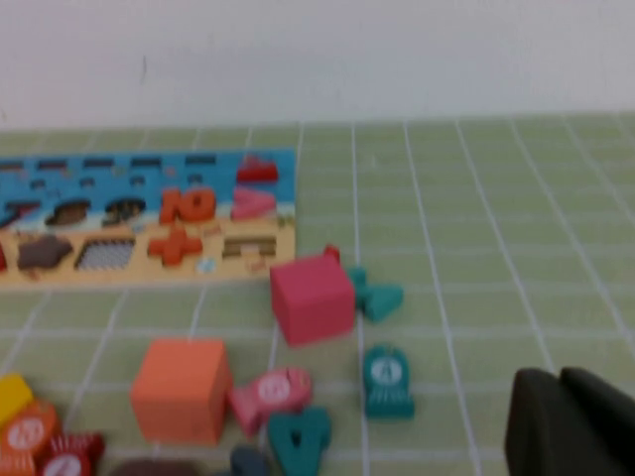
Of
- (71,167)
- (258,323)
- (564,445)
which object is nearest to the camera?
(564,445)

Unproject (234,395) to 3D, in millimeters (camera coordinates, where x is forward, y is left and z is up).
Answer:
(295, 37, -74)

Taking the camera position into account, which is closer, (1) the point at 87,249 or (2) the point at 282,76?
(1) the point at 87,249

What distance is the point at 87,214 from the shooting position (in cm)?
45.5

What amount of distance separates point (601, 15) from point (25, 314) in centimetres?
49.6

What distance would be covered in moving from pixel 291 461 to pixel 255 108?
38.2cm

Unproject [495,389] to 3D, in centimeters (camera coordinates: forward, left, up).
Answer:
(30.5, -9.4, -7.3)

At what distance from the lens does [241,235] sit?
1.396 ft

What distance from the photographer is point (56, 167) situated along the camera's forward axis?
51.4cm

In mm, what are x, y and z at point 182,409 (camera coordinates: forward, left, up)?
(272, 57, -74)

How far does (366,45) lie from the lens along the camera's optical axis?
1.729ft

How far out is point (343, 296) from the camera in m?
0.320

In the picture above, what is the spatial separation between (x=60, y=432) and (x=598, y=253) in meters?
0.335

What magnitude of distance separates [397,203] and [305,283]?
149 millimetres

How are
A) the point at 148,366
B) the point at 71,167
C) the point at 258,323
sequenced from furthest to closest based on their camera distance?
the point at 71,167 > the point at 258,323 > the point at 148,366

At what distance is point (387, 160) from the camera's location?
49.9 centimetres

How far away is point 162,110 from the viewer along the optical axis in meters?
0.576

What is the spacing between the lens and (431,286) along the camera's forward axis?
14.57 inches

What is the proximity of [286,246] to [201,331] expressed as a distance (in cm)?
9.3

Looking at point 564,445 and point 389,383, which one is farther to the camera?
point 389,383

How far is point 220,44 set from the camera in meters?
0.534

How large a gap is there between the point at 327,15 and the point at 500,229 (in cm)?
23.9

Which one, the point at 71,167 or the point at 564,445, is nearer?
the point at 564,445
